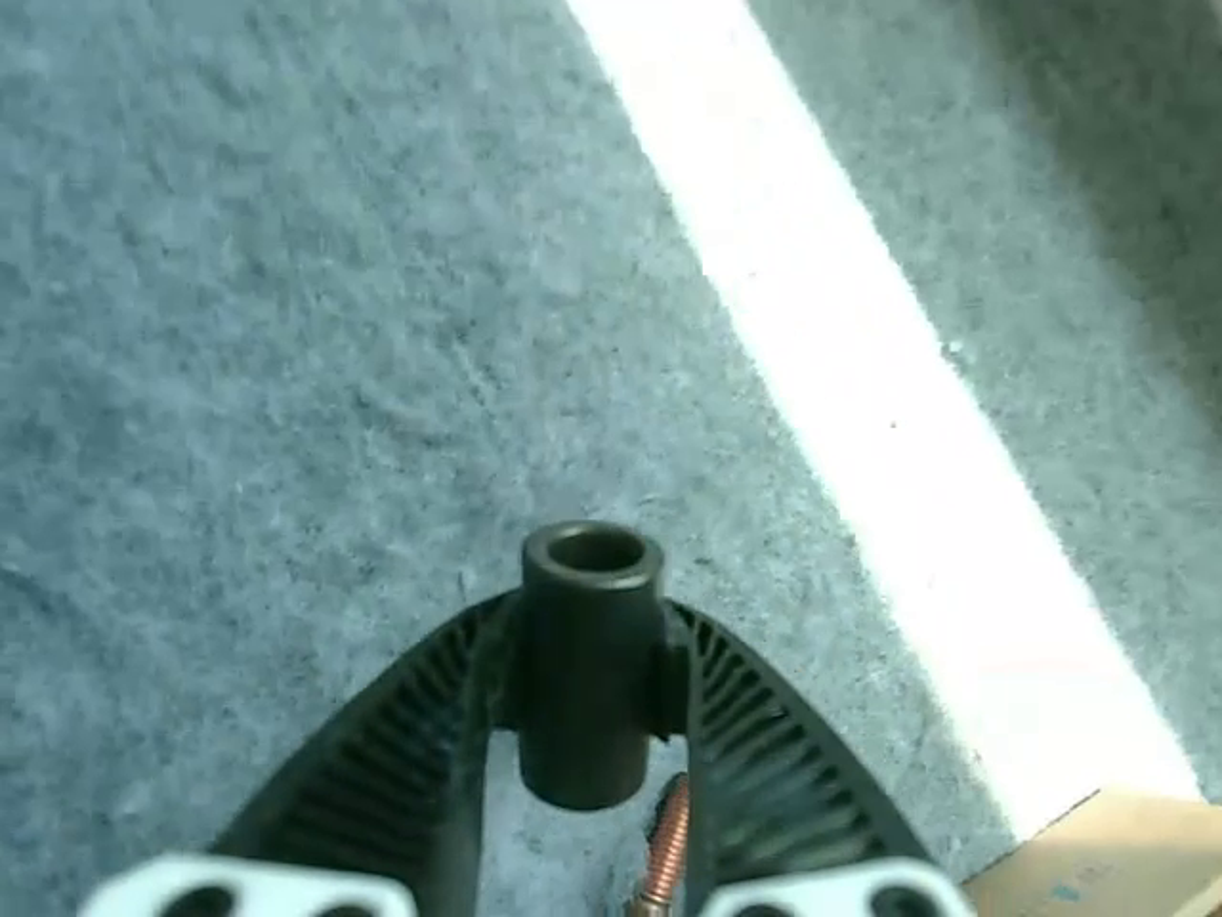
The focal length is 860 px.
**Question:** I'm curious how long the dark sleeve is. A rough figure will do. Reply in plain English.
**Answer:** It's about 4 centimetres long.

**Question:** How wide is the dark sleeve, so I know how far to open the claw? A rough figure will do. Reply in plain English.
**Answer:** Looks like 2 centimetres.

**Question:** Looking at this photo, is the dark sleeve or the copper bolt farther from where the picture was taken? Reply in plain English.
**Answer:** The more distant is the copper bolt.

